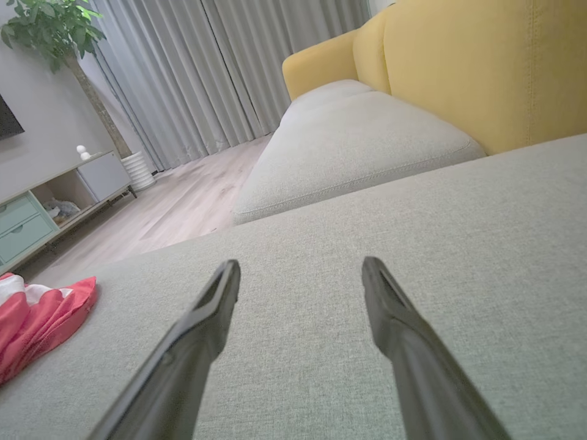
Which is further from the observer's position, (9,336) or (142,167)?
(142,167)

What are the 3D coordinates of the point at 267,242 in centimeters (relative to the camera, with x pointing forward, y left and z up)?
(37.9, 3.3, -2.9)

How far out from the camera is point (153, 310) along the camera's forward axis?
333 millimetres

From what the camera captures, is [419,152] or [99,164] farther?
[99,164]

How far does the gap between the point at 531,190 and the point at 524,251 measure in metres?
0.10

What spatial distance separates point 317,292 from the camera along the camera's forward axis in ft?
0.86

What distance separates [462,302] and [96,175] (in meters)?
3.10

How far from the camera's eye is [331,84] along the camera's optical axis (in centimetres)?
251.8

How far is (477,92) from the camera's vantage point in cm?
61.9

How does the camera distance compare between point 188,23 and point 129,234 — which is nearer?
point 129,234

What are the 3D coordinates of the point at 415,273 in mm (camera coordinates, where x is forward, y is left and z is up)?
(244, -100, -44)

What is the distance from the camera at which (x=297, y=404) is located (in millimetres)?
183

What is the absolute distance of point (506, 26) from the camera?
0.49m

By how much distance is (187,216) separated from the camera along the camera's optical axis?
78.19 inches

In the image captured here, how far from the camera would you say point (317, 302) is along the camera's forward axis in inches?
9.92

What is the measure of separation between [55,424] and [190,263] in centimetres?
21.8

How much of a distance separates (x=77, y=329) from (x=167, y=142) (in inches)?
156.52

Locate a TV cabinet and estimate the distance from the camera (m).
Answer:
(14, 214), 1.932 m
